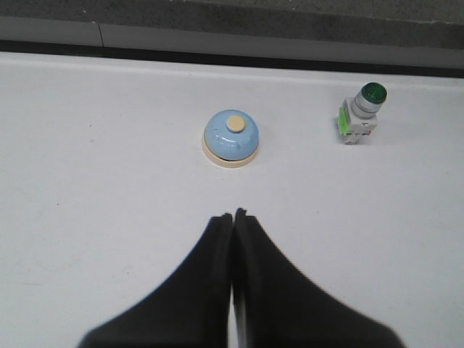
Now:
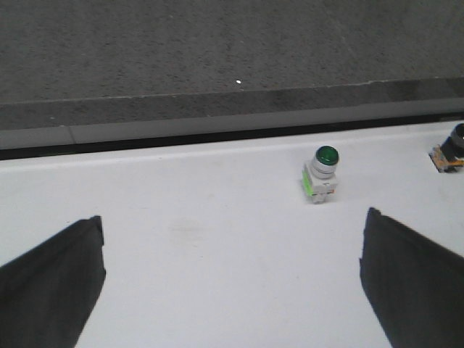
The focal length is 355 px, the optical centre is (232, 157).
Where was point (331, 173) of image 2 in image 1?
[373, 113]
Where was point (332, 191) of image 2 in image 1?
[368, 133]
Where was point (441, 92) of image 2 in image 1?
out of view
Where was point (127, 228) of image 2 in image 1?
[152, 141]
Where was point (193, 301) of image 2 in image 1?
hidden
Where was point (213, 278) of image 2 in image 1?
[235, 202]
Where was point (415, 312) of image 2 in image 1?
on the gripper
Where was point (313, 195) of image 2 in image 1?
[347, 134]
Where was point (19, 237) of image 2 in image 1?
[42, 134]
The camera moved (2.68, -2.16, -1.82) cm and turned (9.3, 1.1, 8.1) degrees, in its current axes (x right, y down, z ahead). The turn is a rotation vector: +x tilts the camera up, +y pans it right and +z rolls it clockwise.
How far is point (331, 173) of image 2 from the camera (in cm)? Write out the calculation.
Same point in image 1: (373, 113)
Lens distortion: small
Corrected for the turn = (373, 113) rotated by (-9.3, -1.1, -8.1) degrees = (360, 152)
Disparity in x = 360 − 331 = 29 px
Pixels from centre = 360 − 232 = 128 px
Depth = (focal length × move right − pixels from centre × move ahead) / disparity = (355 × 2.68 − 128 × (-1.82)) / 29 = (951.4 − (-232.96)) / 29 = 1184.36 / 29 = 40.8 cm
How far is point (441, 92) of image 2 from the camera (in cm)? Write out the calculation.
Same point in image 1: out of view, so can't triangulate
Depth ≈ 48.3 cm
